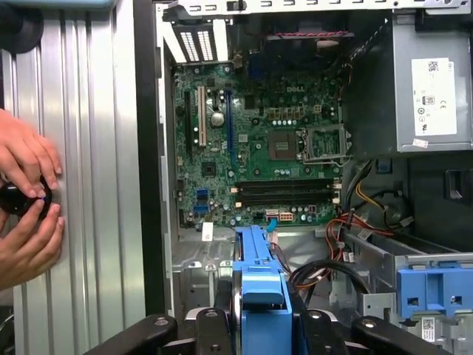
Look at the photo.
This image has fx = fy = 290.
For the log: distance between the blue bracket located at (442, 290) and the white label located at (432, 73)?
approximately 217 millimeters
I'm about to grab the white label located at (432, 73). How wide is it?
approximately 42 millimeters
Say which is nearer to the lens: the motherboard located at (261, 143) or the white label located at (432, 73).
the white label
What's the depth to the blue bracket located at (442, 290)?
approximately 285 millimeters
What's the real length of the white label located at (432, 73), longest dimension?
approximately 78 millimeters
